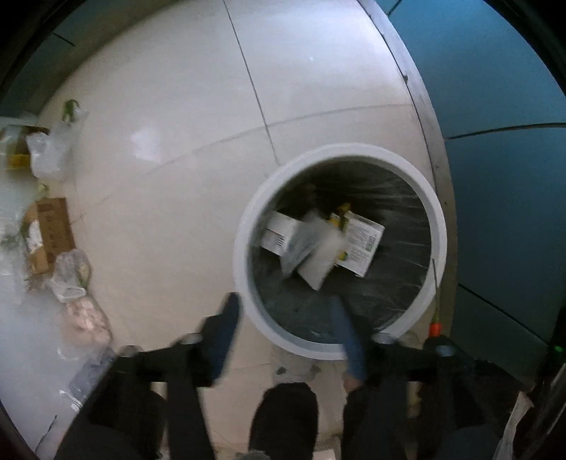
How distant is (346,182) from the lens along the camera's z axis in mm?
287

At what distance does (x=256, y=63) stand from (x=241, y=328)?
63.6 cm

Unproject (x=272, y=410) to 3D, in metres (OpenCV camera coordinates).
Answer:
(-0.025, 0.370, 0.349)

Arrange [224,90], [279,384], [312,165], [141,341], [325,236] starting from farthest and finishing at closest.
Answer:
[141,341]
[279,384]
[224,90]
[325,236]
[312,165]

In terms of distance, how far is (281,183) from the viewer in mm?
186

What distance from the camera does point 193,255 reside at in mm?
458

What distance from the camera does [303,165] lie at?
0.605 feet

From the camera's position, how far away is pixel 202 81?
367 mm

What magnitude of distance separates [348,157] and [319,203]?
19.0 centimetres

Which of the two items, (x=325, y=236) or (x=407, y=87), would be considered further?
(x=407, y=87)

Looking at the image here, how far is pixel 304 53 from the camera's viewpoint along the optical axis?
36.0 centimetres

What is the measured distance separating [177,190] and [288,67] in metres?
0.37

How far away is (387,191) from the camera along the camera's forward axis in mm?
241

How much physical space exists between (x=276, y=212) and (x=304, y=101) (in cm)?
30.3

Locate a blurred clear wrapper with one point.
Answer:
(311, 247)

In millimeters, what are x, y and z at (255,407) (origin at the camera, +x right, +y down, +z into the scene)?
(-103, 614, 594)

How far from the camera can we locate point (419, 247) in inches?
9.31
